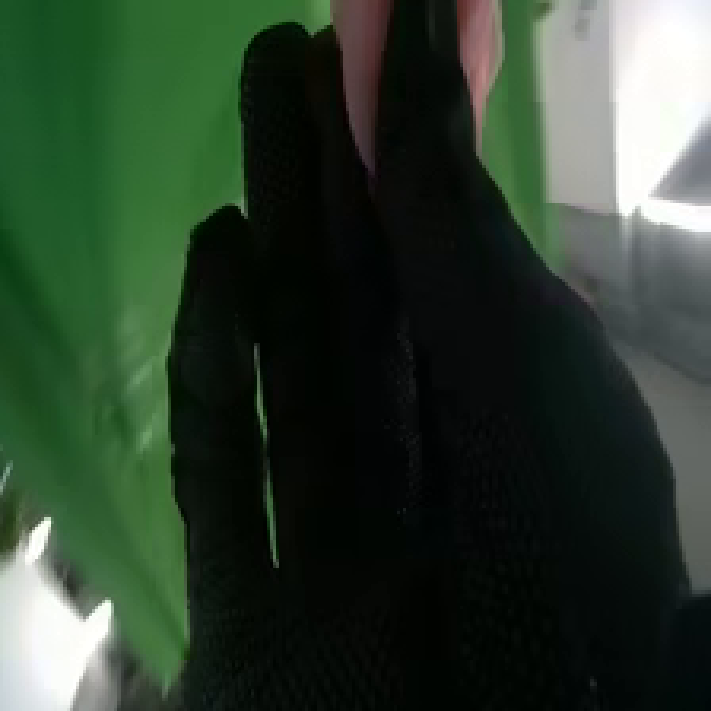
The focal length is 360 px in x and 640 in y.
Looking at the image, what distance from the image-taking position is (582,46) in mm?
2663

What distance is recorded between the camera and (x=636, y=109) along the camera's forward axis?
8.795 feet

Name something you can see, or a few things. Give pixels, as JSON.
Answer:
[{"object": "pink bloom", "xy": [360, 71]}]

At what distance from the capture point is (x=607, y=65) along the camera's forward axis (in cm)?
259.5
